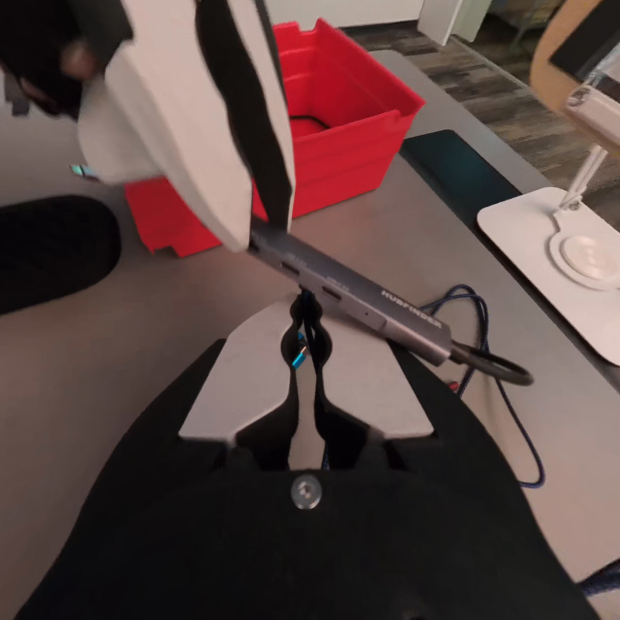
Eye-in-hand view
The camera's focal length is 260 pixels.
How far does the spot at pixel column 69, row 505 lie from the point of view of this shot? ~7.3 inches.
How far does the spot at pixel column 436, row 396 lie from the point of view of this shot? ~2.9 inches.
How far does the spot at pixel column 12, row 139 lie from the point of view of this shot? ~13.8 inches.
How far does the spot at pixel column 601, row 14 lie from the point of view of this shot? ~7.7 inches.
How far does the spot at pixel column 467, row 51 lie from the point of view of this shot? ~92.7 inches.
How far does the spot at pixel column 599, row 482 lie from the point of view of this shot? ~8.2 inches.
